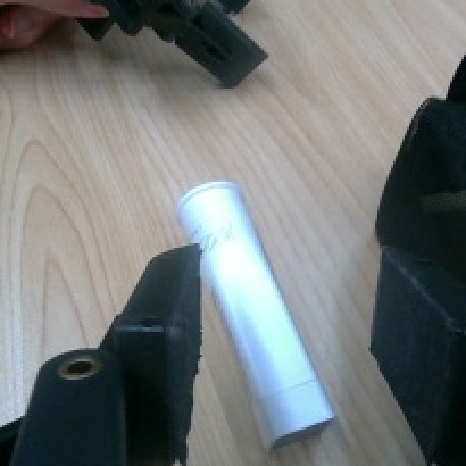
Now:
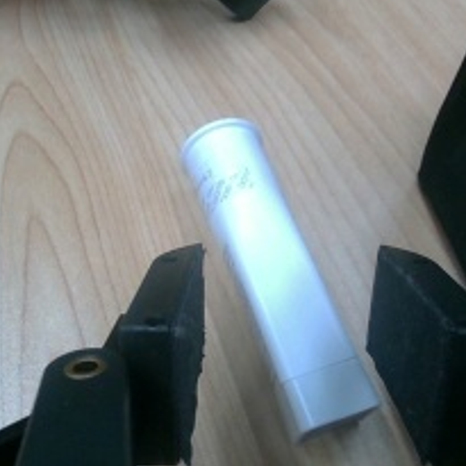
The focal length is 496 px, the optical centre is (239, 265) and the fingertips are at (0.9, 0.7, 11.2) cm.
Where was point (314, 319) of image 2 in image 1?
[284, 348]
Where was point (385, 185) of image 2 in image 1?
[348, 233]
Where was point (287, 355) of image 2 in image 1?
[261, 377]
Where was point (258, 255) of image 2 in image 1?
[239, 295]
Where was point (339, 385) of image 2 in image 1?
[304, 402]
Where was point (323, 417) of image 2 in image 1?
[291, 428]
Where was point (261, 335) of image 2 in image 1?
[240, 361]
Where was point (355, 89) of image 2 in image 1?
[325, 149]
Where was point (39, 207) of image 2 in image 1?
[55, 252]
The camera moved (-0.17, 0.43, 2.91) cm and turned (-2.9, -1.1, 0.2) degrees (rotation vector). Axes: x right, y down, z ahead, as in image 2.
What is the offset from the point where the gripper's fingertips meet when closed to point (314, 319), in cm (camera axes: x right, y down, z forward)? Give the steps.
Same point in image 1: (284, 348)
Lens distortion: small
With the camera's turn undone = (284, 348) rotated by (2.9, 1.1, -0.2) degrees = (294, 322)
Disparity in x = 294 − 314 = -20 px
Pixels from centre = 294 − 239 = 55 px
Depth = (focal length × move right − pixels from centre × move ahead) ÷ disparity = (496 × (-0.17) − 55 × 2.91) ÷ (-20) = (-84.32 − 160.05) ÷ (-20) = -244.37 ÷ (-20) = 12.2 cm
Right of the camera = (x − centre x) × depth ÷ focal length = (314 − 239) × 12.2 ÷ 496 = 1.8 cm
Down from the camera = (y − centre y) × depth ÷ focal length = (319 − 265) × 12.2 ÷ 496 = 1.3 cm
Offset = (right, down, depth) − fingertips = (1.8, 1.3, 12.2) − (0.9, 0.7, 11.2) = (0.9, 0.6, 1.0) cm
Between the fingers? maybe
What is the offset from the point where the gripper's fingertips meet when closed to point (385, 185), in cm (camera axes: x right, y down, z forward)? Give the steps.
Same point in image 1: (348, 233)
Lens distortion: small
With the camera's turn undone = (348, 233) rotated by (2.9, 1.1, -0.2) degrees = (358, 207)
Disparity in x = 358 − 385 = -27 px
Pixels from centre = 358 − 239 = 119 px
Depth = (focal length × move right − pixels from centre × move ahead) ÷ disparity = (496 × (-0.17) − 119 × 2.91) ÷ (-27) = (-84.32 − 346.29) ÷ (-27) = -430.61 ÷ (-27) = 15.9 cm
Right of the camera = (x − centre x) × depth ÷ focal length = (385 − 239) × 15.9 ÷ 496 = 4.7 cm
Down from the camera = (y − centre y) × depth ÷ focal length = (185 − 265) × 15.9 ÷ 496 = -2.6 cm
Offset = (right, down, depth) − fingertips = (4.7, -2.6, 15.9) − (0.9, 0.7, 11.2) = (3.8, -3.3, 4.7) cm
Between the fingers? no
